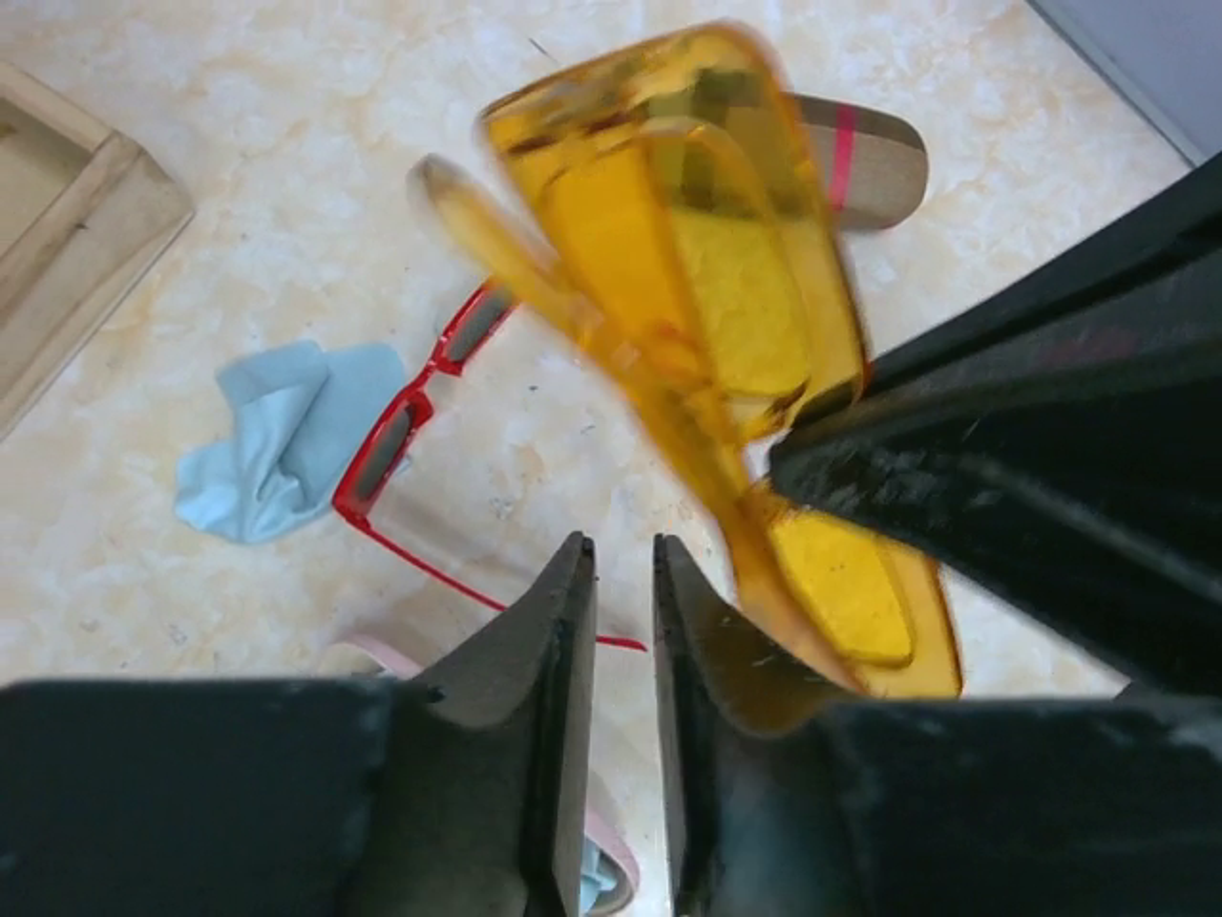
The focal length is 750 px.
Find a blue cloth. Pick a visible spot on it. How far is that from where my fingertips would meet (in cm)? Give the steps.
Where the fingertips would meet: at (625, 556), depth ≈ 14.9 cm
Blue cloth: at (308, 405), depth ≈ 34.8 cm
Ahead = object depth - fingertip depth = 34.8 - 14.9 = 19.9 cm
Right of the fingertips ≈ -14.7 cm
Down from the fingertips ≈ -4.4 cm
Straight-line distance = sqrt(ahead^2 + right^2 + down^2) = sqrt(19.9^2 + (-14.7)^2 + (-4.4)^2) = 25.1 cm
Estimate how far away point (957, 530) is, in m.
0.111
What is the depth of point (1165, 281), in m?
0.079
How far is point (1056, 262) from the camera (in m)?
0.097
